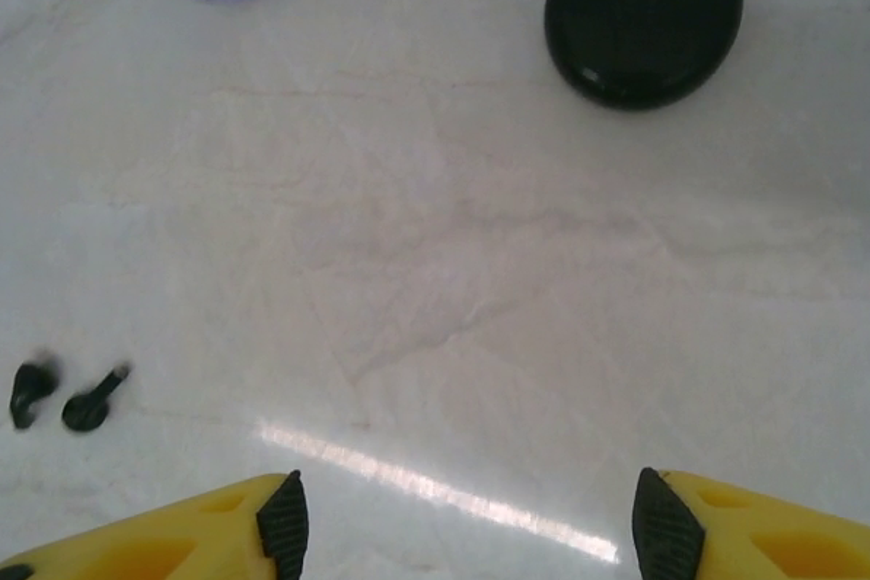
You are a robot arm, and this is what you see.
Seen from the camera, to align the gripper with the earbuds at (96,398), should I move the gripper right or left?
left

Suppose the black case at (641,15) gets nudged to the left in the picture; would it end up more centred?
yes

